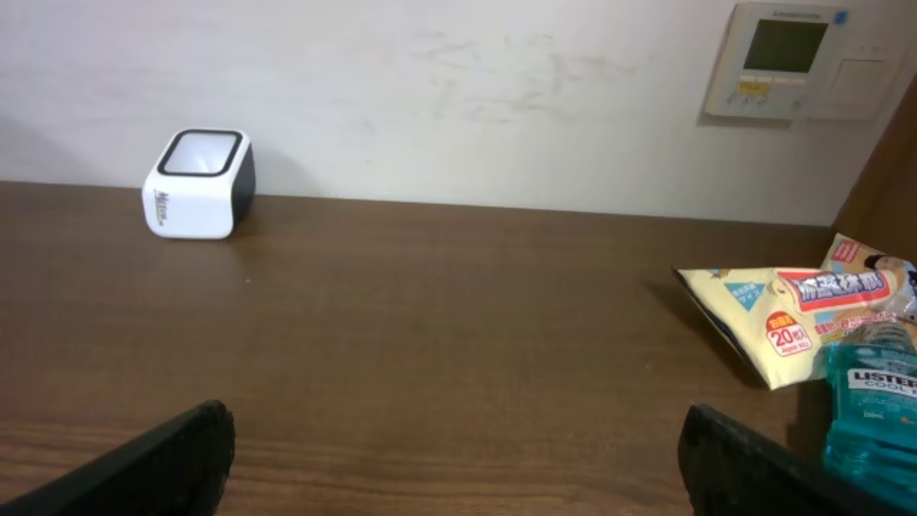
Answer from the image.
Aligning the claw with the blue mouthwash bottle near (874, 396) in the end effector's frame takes 283 mm to the right and 144 mm down.
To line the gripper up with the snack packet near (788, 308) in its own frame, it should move 279 mm to the right and 129 mm down.
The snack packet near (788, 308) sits 406 mm from the gripper's fingertips.
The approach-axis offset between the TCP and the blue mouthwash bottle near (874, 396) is 175 mm.
